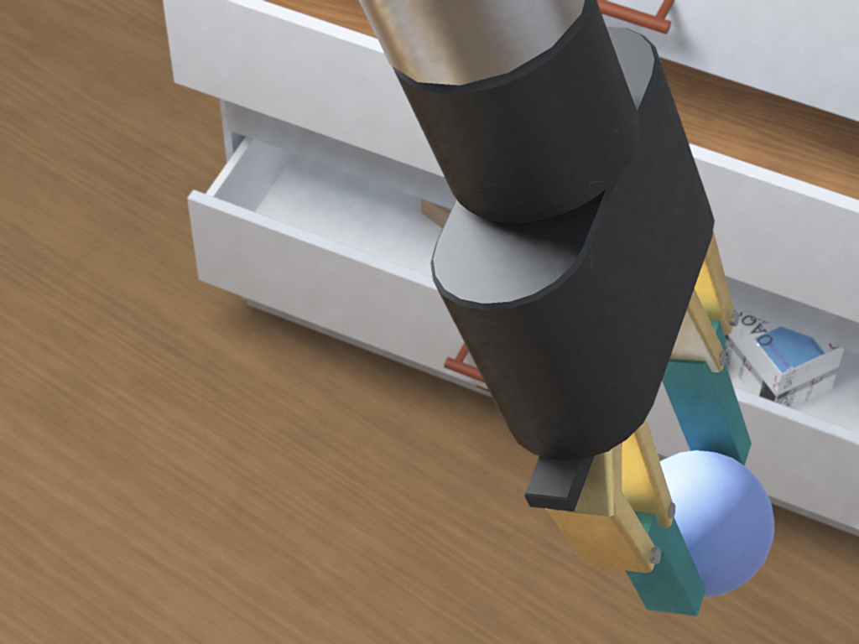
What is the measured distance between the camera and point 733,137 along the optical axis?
5.587ft

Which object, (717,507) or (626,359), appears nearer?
(626,359)

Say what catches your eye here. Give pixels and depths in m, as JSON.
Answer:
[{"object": "ball", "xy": [720, 517], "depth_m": 0.568}]

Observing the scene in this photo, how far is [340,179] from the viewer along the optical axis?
204.1cm

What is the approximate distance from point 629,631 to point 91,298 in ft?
2.289

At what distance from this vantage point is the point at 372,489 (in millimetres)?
1989

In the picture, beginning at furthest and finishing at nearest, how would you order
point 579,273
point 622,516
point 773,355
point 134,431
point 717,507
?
point 134,431
point 773,355
point 717,507
point 622,516
point 579,273

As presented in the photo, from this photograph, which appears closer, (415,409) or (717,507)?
(717,507)

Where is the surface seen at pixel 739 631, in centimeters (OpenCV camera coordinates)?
(30.3, 30.2, 189.5)

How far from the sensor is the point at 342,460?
6.595 feet

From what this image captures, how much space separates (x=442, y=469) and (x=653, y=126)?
1533mm

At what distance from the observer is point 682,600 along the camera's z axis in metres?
0.563

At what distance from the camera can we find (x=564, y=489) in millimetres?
489

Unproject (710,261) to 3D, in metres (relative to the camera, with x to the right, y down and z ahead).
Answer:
(0.081, -0.017, 0.557)

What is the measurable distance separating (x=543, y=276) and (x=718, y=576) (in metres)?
0.159

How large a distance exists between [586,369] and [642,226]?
0.133ft

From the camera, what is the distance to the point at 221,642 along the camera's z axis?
1.883m

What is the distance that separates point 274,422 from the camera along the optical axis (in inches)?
80.25
